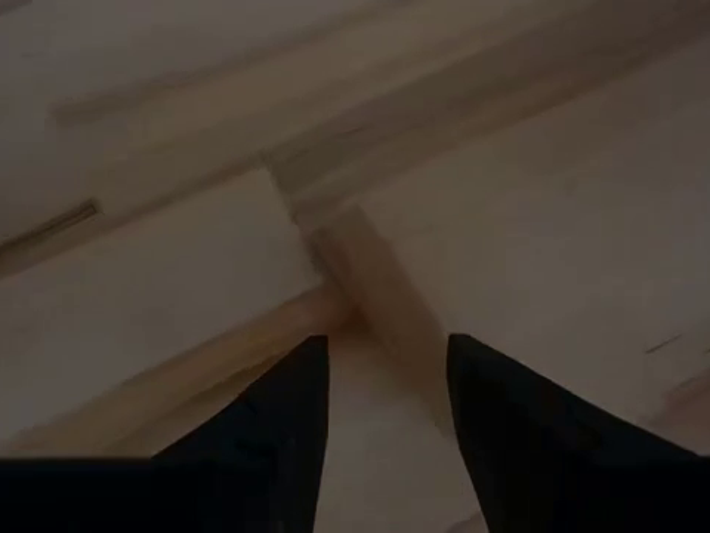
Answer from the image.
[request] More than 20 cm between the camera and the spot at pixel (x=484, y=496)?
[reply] No
